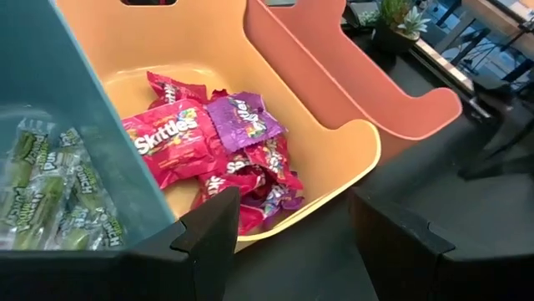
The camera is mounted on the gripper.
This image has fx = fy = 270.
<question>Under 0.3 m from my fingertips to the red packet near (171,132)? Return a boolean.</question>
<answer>True</answer>
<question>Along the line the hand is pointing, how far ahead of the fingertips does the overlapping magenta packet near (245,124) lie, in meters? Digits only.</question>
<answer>0.166</answer>
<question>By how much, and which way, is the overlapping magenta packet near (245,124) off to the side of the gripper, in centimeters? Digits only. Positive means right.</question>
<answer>-3.5</answer>
